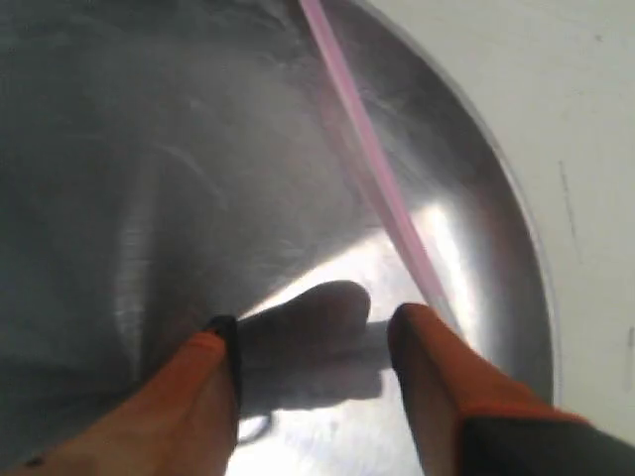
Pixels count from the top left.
**How far into the scene is the plate at (149,149), counting from the camera? No need to be exact. Say it as you would aloud.**
One hundred forty-five millimetres.

**What's the depth of the surface at (523,414) in this frame? No need to be exact. Say it as you would aloud.**
Seventy-seven millimetres.

**Checking: how far is the surface at (212,206) from my camera right now? No need to be exact. Say it as you would aloud.**
One hundred forty-eight millimetres.

**Give the depth of the thin pink stick at (362,139) relative to the camera. No need to be exact. Say it as you would aloud.**
One hundred sixty millimetres.

**For the surface at (391,256) and the surface at (103,429), how much farther from the camera is the first? No need to be exact. Say it as you would aloud.**
Ninety-one millimetres.

**How much distance separates the camera from the surface at (530,297)? No need to be exact. Say it as you would aloud.**
One hundred sixty-nine millimetres.

**Distance from camera to the surface at (146,183): does it exceed 300 millimetres? Yes or no?**
No.

**what depth is the surface at (457,302) at
No need to be exact. Say it as you would aloud.**
One hundred sixty-three millimetres.

